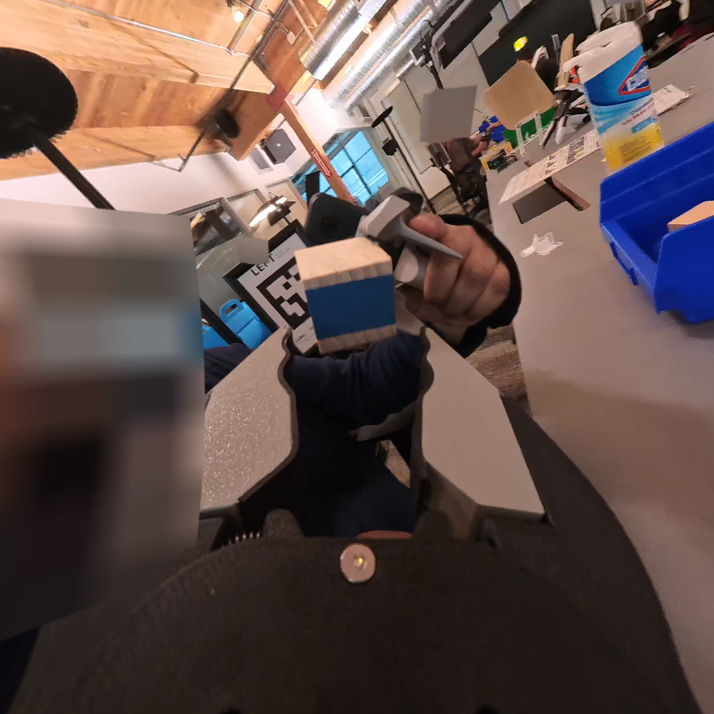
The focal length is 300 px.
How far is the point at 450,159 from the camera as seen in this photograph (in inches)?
132.73

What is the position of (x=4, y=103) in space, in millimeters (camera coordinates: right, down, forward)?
(-1056, -760, 897)

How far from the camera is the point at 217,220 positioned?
4.587 meters

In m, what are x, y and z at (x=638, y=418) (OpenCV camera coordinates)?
(0.227, 0.050, 0.242)

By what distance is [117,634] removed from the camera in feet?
0.138

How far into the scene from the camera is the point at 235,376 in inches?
3.89

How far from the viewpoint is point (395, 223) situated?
0.163 metres

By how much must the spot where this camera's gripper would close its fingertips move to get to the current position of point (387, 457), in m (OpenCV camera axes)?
(0.157, 0.535, 1.396)

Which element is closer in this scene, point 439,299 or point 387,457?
point 439,299

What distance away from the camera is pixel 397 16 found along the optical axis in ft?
14.429

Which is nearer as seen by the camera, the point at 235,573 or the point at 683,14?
the point at 235,573

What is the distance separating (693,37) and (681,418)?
15.188ft

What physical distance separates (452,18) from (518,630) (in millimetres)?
1755

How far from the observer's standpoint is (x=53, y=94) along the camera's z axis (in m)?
1.005

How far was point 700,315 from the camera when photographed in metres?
0.264

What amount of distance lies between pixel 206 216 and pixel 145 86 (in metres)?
1.486

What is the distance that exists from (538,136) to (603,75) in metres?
1.123

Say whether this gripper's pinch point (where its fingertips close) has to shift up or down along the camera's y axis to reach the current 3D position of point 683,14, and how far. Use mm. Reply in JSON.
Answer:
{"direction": "up", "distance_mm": 4129}

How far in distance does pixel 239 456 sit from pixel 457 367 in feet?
0.242

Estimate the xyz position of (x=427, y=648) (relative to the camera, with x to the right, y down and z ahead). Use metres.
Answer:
(0.010, 0.040, 0.041)

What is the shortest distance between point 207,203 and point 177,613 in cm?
528.4

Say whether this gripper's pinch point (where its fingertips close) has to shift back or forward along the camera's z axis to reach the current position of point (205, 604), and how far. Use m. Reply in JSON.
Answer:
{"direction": "back", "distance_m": 0.108}

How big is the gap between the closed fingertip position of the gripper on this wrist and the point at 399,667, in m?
0.126

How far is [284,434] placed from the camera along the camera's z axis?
3.06 inches

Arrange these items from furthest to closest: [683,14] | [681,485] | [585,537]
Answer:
[683,14] > [681,485] > [585,537]

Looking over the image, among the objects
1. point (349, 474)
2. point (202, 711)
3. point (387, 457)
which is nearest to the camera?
point (202, 711)

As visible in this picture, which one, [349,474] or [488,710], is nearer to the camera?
[488,710]
